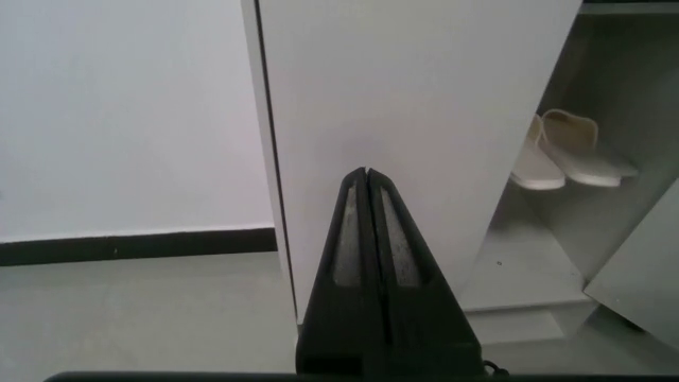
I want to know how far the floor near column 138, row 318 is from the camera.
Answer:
0.658 meters.
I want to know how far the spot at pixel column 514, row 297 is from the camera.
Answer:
0.548 meters.
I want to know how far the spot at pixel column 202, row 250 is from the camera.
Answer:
0.751 meters.
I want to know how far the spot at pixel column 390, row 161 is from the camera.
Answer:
0.315 meters.
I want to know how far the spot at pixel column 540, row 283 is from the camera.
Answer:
0.567 meters.
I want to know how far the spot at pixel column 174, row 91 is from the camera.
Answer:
0.536 meters.
